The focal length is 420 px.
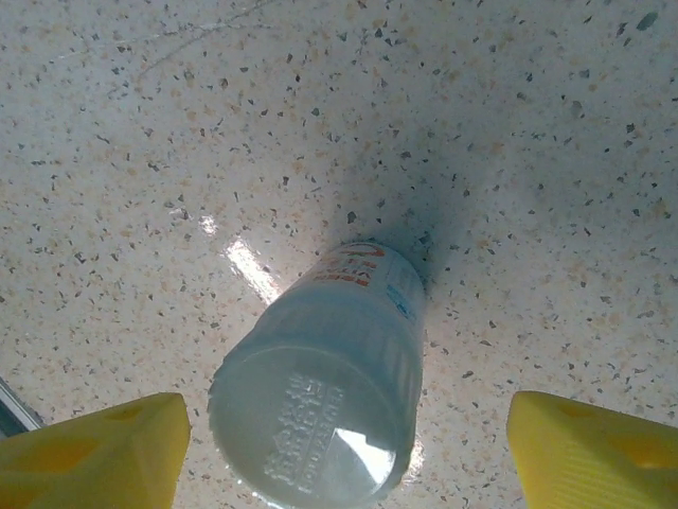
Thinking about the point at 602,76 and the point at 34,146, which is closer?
the point at 602,76

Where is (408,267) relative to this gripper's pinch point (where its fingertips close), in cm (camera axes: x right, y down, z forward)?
(2.2, -3.2, 4.9)

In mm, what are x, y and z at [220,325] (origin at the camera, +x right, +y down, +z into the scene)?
(-49, 27, 171)

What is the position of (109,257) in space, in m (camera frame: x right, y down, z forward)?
(-0.098, -0.001, 0.175)

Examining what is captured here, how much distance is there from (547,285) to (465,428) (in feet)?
0.21

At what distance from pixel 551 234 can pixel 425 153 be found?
50mm

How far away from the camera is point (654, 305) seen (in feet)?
0.45

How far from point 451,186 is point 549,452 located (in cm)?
8.8

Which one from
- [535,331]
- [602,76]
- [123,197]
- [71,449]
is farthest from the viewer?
[123,197]

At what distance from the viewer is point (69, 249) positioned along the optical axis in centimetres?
17.9

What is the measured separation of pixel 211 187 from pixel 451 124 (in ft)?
0.30

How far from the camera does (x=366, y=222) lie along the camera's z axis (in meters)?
0.15

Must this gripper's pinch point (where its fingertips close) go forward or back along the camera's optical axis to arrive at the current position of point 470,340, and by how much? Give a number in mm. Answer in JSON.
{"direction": "forward", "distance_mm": 58}

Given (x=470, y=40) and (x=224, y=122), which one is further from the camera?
(x=224, y=122)

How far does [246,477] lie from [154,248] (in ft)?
0.37

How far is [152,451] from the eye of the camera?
0.255ft

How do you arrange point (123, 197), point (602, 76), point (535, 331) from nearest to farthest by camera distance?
point (602, 76)
point (535, 331)
point (123, 197)

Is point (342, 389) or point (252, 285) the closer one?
point (342, 389)

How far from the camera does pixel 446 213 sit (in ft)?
0.47

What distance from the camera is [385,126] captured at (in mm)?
141

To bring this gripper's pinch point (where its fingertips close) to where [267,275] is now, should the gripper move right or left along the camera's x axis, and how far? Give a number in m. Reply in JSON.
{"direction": "left", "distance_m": 0.030}

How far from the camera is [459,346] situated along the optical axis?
0.500 feet

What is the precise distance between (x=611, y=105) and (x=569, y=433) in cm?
10.4

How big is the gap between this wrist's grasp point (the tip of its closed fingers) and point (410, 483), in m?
0.10

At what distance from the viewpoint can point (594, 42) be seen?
12.3cm

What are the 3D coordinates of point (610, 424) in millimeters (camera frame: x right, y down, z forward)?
(48, 29, 73)

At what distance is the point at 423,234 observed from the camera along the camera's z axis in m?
0.15
